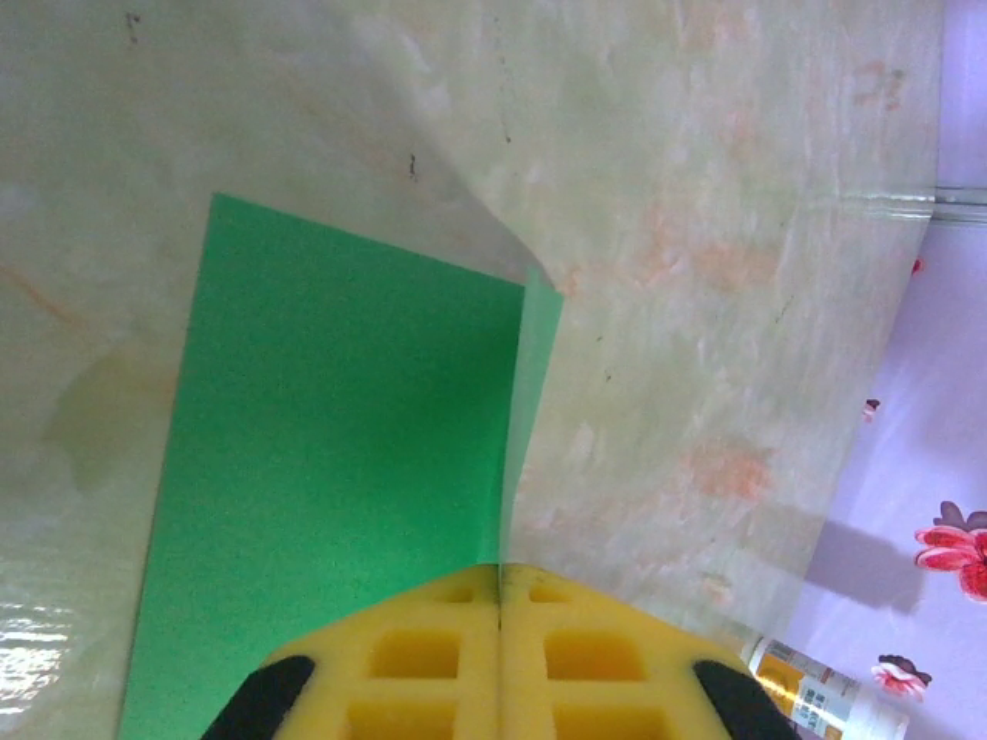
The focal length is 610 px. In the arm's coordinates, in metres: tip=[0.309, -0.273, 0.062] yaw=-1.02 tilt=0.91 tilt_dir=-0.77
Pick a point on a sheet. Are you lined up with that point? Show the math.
Sheet: at (340, 463)
Spot straight below the gripper: (323, 468)
Offset right in the picture ≈ 0.004 m
Offset up in the picture ≈ 0.000 m
Picture right, in the arm's axes = (cos(yaw), sin(yaw)) = (cos(-1.02), sin(-1.02)) = (0.523, -0.852)
Picture up, in the arm's axes = (-sin(yaw), cos(yaw)) = (0.852, 0.523)
Move = offset right × picture right + offset up × picture up = 0.004 × (0.523, -0.852) + 0.000 × (0.852, 0.523) = (0.002, -0.003) m
New position = tip + move = (0.309, -0.273) + (0.002, -0.003) = (0.311, -0.276) m
Distance to move = √(0.002² + (-0.003)²) = 0.004 m
Lined up (within 0.02 m)? 0.004 < 0.02, so yes
